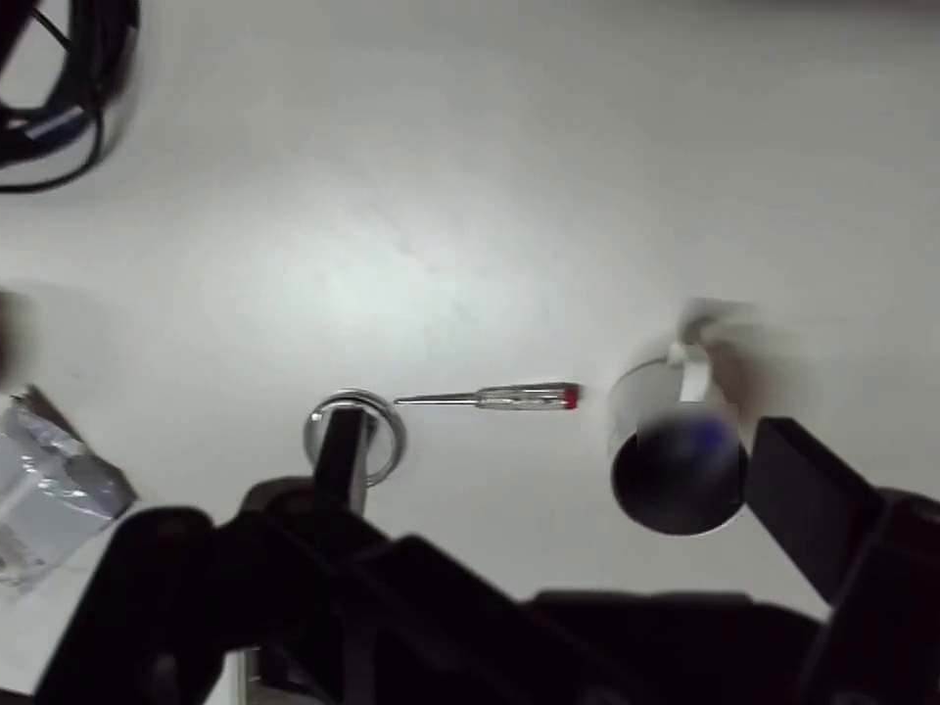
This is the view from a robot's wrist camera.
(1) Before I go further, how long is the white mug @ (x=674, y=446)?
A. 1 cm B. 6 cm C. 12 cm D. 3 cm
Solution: C. 12 cm
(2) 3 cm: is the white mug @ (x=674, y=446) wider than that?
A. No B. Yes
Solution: B. Yes
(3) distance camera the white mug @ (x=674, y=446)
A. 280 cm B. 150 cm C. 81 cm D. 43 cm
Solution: D. 43 cm
